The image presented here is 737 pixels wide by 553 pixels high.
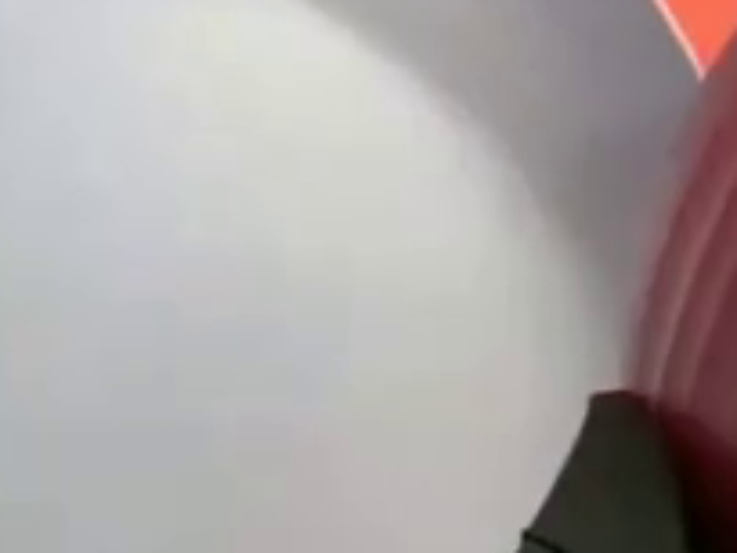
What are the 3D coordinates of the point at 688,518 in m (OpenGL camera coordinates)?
(0.024, -0.018, -0.085)

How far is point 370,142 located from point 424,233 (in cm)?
2.4

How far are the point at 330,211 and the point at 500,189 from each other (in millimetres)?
46

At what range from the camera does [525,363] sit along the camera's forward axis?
289mm

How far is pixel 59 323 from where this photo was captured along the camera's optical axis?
23.6 centimetres

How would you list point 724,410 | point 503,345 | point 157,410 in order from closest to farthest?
point 724,410, point 157,410, point 503,345

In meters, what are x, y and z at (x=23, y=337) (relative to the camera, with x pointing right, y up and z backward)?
(-0.060, -0.011, -0.232)

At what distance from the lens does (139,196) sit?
0.248 m

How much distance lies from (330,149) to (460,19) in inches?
1.83

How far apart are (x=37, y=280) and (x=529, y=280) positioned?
11.4 centimetres

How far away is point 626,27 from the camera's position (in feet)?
0.937

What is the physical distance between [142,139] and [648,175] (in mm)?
122

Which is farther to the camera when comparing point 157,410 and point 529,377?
point 529,377

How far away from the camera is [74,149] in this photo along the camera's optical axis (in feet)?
0.797

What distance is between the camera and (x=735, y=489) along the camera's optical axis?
80 millimetres

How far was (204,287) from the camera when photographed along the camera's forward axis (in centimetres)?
25.2

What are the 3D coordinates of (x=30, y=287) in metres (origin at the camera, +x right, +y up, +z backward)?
(-0.060, -0.002, -0.235)

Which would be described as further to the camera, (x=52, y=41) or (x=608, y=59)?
(x=608, y=59)

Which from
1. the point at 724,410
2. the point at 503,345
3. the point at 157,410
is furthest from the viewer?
the point at 503,345

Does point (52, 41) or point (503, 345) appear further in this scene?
point (503, 345)

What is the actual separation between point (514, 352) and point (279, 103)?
0.081 m

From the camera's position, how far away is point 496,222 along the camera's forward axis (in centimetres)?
29.1

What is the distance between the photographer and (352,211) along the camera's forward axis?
27.3 centimetres
